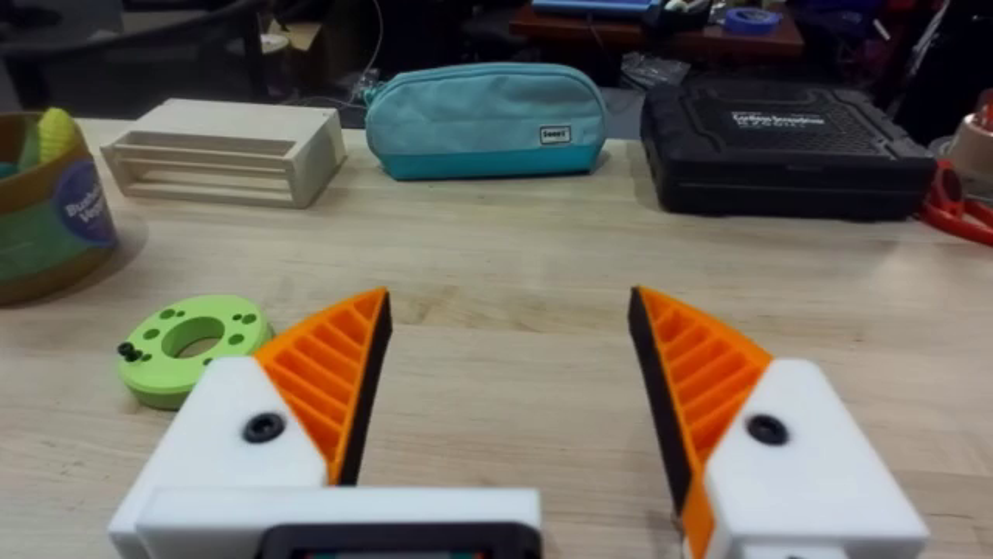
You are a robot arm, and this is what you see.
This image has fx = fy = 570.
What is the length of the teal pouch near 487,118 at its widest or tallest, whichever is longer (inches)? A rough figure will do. 9 inches, roughly.
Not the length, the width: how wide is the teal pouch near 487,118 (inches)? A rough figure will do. Looks like 4 inches.
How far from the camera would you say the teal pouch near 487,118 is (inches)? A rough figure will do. Approximately 21 inches.
